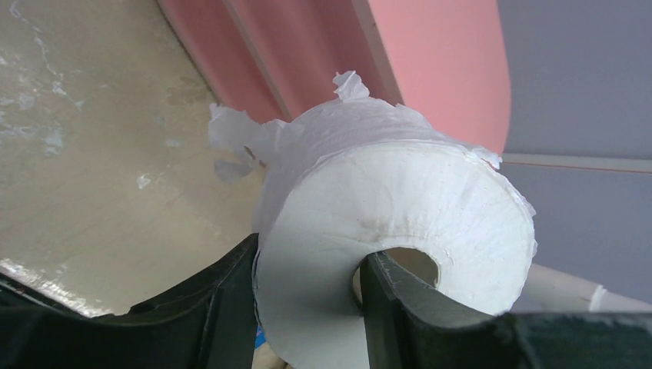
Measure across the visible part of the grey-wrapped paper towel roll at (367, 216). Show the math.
True span ~ 9.0 cm
Opposite edges: (260, 245), (506, 180)
Span in pixels = sqrt((506 - 260)**2 + (245 - 180)**2) = 254 px
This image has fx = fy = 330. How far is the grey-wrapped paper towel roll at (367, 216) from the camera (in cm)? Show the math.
Distance = focal length * true span / span in pixels = 330 * 9.0 / 254 = 11.7 cm
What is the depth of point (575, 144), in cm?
61.2
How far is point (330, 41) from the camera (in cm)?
38.5
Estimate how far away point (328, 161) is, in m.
0.107
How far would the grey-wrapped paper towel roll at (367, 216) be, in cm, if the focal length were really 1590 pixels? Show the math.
Distance = focal length * true span / span in pixels = 1590 * 9.0 / 254 = 56.3 cm
